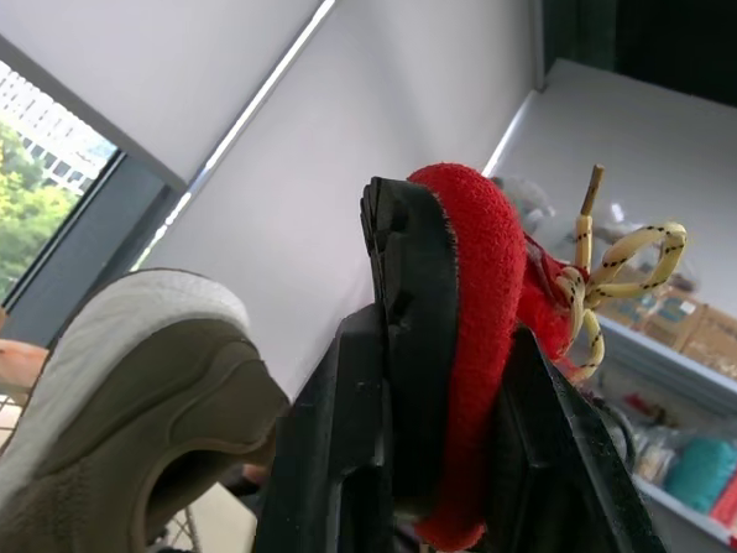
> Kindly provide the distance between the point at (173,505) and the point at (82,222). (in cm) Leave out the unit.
95.7
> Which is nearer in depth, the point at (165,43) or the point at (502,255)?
point at (502,255)
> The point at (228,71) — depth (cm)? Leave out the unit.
103.0
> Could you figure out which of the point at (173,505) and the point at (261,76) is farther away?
point at (261,76)
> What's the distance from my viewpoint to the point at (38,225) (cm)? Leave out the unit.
103.6
